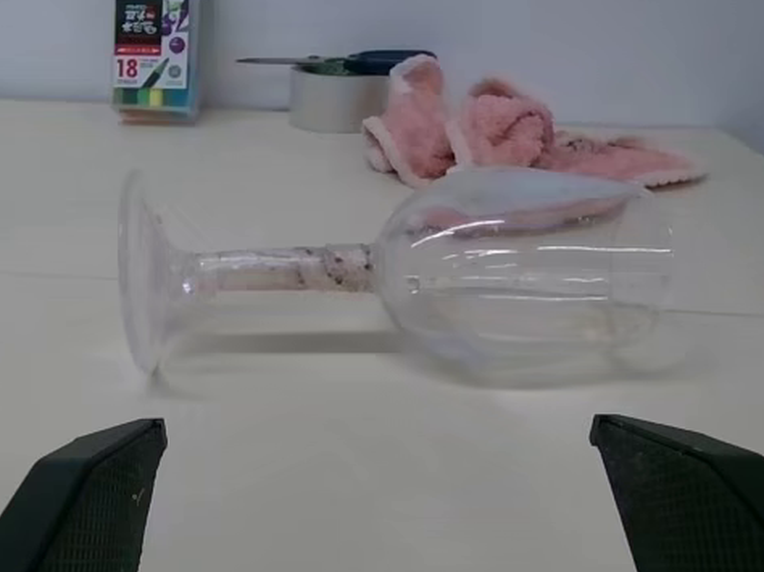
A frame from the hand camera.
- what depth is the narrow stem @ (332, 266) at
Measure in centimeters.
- Close to 22.6 centimeters.
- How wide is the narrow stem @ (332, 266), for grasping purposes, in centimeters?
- Around 1.5 centimeters, I'd say.
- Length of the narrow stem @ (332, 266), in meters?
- close to 0.060 meters
